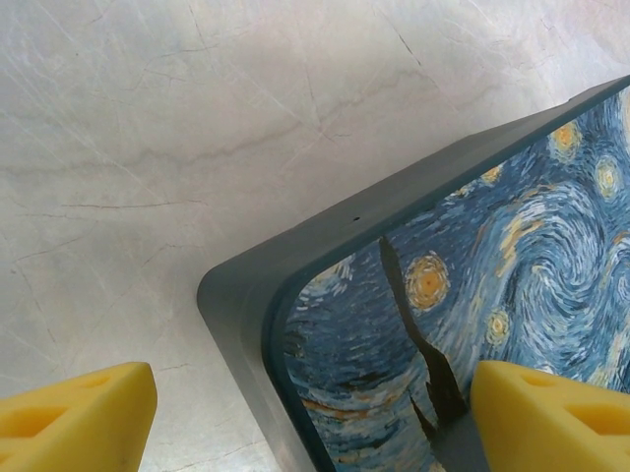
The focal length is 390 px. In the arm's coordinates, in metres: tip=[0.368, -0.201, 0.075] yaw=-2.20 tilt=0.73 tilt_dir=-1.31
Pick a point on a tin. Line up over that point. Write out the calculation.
Tin: at (472, 285)
Spot straight below the gripper: (312, 383)
Gap right in the picture ≈ 0.034 m
Gap up in the picture ≈ 0.023 m
Picture right, in the arm's axes = (cos(yaw), sin(yaw)) = (cos(-2.20), sin(-2.20)) = (-0.589, -0.808)
Picture up, in the arm's axes = (-sin(yaw), cos(yaw)) = (0.808, -0.589)
Move = gap right × picture right + gap up × picture up = 0.034 × (-0.589, -0.808) + 0.023 × (0.808, -0.589) = (-0.001, -0.041) m
New position = tip + move = (0.368, -0.201) + (-0.001, -0.041) = (0.367, -0.242) m
Length of the move = √((-0.001)² + (-0.041)²) = 0.041 m
Lined up already (within 0.02 m)? 0.041 ≥ 0.02, so no
